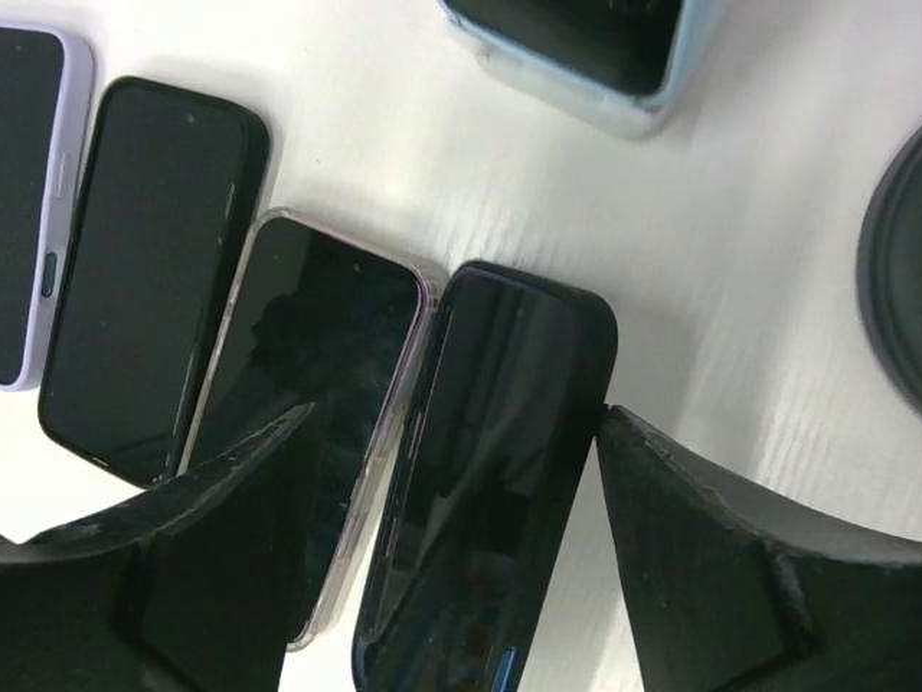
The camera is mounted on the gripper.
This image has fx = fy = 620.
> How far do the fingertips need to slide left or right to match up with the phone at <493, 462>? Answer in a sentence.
Centering the tool tip on the phone at <493, 462> calls for a sideways translation of 0.3 in to the right.
